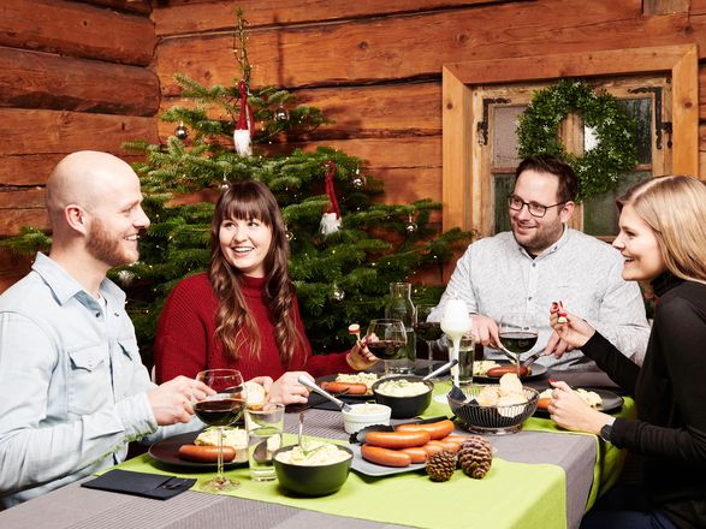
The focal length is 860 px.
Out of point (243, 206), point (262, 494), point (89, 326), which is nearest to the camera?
point (262, 494)

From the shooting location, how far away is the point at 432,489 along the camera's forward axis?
5.61 ft

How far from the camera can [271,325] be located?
3123mm

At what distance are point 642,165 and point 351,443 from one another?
2616 millimetres

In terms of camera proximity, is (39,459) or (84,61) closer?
(39,459)

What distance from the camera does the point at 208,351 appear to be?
2.93m

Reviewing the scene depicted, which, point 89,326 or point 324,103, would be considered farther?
point 324,103

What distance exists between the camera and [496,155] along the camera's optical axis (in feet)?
14.3

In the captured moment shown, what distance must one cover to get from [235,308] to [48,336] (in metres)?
1.07

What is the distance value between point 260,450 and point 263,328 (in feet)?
4.35

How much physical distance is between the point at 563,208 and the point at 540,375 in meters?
1.01

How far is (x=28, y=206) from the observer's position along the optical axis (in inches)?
170

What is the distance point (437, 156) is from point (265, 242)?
5.21 ft

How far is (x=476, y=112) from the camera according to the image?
437 cm

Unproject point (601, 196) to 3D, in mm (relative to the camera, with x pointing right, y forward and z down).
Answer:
(1205, 4137, -329)

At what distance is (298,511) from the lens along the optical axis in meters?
1.59

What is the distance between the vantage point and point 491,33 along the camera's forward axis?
421 cm

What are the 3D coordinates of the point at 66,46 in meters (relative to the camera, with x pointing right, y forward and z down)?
(-1.51, 4.54, -1.15)

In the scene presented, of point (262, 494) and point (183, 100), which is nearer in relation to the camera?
point (262, 494)

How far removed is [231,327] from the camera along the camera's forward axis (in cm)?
294

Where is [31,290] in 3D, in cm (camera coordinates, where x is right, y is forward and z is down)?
(-76, 202, 6)

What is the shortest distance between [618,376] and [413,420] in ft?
2.68

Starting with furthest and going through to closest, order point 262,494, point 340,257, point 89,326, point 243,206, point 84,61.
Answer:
point 84,61 → point 340,257 → point 243,206 → point 89,326 → point 262,494
